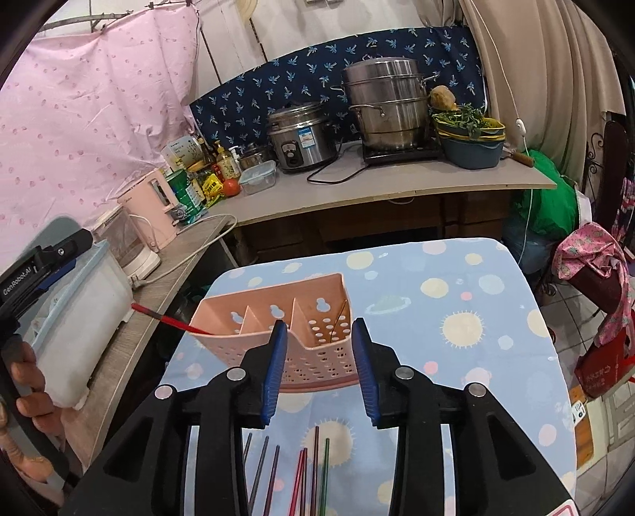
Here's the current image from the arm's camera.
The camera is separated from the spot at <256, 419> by 0.06 m.
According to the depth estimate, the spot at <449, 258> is 0.41 m from the camera.
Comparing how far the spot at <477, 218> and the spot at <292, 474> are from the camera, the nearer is the spot at <292, 474>.
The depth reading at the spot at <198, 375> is 0.37 m.
